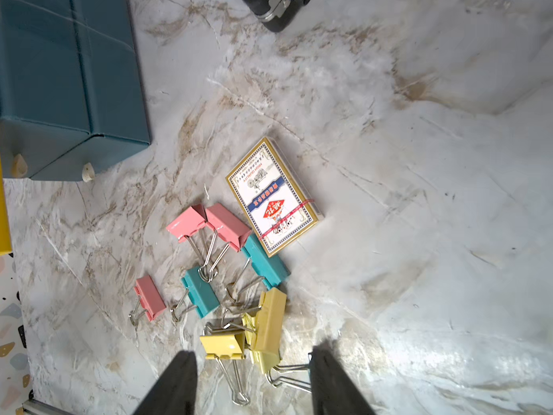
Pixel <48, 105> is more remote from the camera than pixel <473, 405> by 0.034 m.
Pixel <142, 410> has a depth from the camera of 0.063 m.
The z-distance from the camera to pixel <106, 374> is 0.417 m.
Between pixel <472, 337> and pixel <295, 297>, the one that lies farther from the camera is pixel <295, 297>.
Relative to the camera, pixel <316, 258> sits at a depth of 0.249 m.
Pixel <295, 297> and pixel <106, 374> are 0.380 m apart.
